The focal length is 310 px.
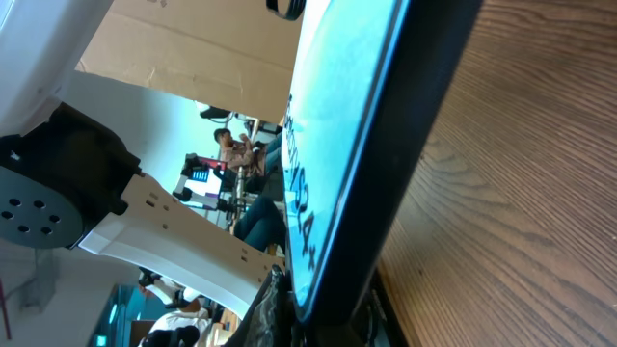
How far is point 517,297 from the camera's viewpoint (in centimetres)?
25.1

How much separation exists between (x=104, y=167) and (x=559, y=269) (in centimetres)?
35.6

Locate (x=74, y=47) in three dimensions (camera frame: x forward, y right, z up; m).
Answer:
(0.194, -0.145, 0.078)

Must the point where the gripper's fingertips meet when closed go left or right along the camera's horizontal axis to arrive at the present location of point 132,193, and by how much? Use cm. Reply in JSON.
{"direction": "left", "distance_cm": 14.1}

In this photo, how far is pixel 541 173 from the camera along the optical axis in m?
0.256

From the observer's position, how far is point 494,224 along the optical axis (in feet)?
0.940

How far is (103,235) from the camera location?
240 mm

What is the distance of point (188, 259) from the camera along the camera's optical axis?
27.3 cm

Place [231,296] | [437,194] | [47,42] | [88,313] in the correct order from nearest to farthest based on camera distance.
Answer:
[47,42], [231,296], [437,194], [88,313]

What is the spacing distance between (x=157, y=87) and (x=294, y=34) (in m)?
0.341

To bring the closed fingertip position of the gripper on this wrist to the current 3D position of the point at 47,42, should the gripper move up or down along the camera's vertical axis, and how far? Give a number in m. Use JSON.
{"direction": "up", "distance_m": 0.108}

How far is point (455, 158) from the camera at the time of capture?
0.352 metres

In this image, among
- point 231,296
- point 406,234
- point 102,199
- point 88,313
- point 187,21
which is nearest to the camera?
point 102,199

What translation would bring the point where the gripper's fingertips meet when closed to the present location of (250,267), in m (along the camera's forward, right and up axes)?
(0.219, -0.056, -0.061)

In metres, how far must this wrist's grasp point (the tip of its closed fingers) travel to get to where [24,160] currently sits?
0.218

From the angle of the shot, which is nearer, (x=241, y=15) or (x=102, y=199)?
(x=102, y=199)

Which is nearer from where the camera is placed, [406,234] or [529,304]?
[529,304]

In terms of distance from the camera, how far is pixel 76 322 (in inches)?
148.88

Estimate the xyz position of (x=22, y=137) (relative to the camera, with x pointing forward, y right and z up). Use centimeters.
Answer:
(20.8, -19.0, 2.3)

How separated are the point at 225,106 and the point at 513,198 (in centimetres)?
65.8

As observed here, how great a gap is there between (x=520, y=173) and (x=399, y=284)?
0.197 metres

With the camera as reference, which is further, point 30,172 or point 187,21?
point 187,21

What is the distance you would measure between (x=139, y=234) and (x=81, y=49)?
139mm

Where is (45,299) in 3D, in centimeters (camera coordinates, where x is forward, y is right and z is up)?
(379.6, -318.4, -156.1)

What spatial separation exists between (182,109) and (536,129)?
12.539ft

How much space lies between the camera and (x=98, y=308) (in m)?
3.911

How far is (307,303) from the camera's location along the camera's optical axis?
0.211 ft
